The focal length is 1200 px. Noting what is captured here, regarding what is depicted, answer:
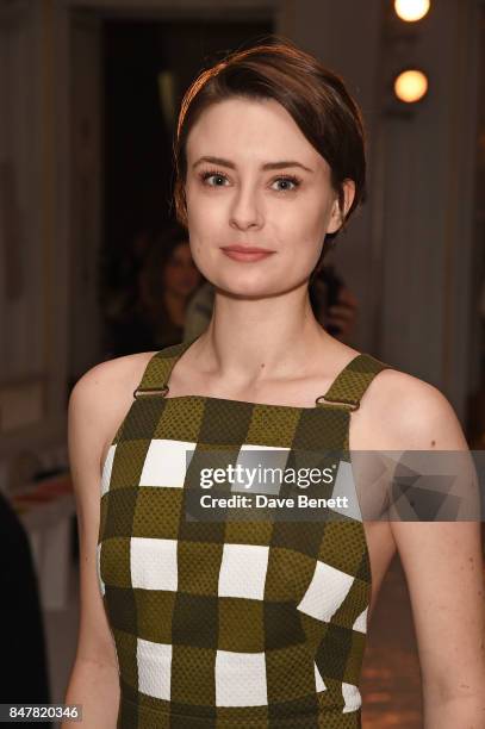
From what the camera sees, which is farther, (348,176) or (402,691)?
(402,691)

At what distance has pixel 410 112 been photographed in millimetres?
7852

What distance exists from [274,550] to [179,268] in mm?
3666

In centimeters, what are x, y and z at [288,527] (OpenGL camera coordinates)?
(6, -20, -147)

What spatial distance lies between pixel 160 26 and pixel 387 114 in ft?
10.8

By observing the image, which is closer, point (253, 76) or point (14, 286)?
point (253, 76)

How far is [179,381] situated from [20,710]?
19.4 inches

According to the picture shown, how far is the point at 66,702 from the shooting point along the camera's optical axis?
164cm

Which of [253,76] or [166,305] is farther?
[166,305]

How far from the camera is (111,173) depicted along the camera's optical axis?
10.3 meters

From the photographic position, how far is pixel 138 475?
1.55 metres

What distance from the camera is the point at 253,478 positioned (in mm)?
1497

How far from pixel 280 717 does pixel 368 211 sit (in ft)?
21.0

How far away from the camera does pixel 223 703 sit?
1492 millimetres

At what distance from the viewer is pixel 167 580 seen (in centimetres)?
150

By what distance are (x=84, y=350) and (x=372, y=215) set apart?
212 cm

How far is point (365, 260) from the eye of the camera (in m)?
7.64

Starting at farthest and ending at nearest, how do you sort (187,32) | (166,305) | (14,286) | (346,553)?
1. (187,32)
2. (14,286)
3. (166,305)
4. (346,553)

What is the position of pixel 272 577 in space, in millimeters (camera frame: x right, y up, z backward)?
(36, -259, -1463)

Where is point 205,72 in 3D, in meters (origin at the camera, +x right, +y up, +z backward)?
(-0.05, 0.38, -1.57)

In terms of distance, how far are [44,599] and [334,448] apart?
4334 mm

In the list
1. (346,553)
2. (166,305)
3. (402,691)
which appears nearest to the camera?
(346,553)

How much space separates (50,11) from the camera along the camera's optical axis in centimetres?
727
